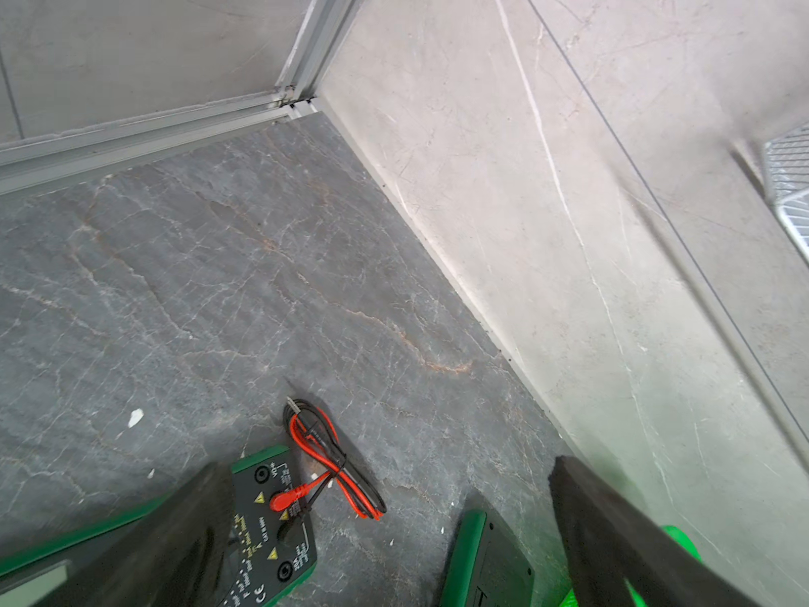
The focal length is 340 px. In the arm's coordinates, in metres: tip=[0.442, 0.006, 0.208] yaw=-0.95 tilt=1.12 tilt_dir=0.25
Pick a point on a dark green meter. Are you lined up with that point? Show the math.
Dark green meter: pixel (270, 515)
Spot straight below the gripper: (222, 493)
Offset right in the image ≈ 0.025 m
Offset up in the image ≈ -0.011 m
Image right, in the arm's axes = (cos(yaw), sin(yaw)) = (cos(-0.95), sin(-0.95)) = (0.582, -0.813)
Image up, in the arm's axes = (-sin(yaw), cos(yaw)) = (0.813, 0.582)
Move = offset right × image right + offset up × image up = 0.025 × (0.582, -0.813) + (-0.011) × (0.813, 0.582) = (0.006, -0.027) m
Target = tip + move = (0.442, 0.006) + (0.006, -0.027) = (0.448, -0.021) m
Distance to move = √(0.006² + (-0.027)²) = 0.028 m
Lined up (within 0.02 m)? 0.028 ≥ 0.02, so no
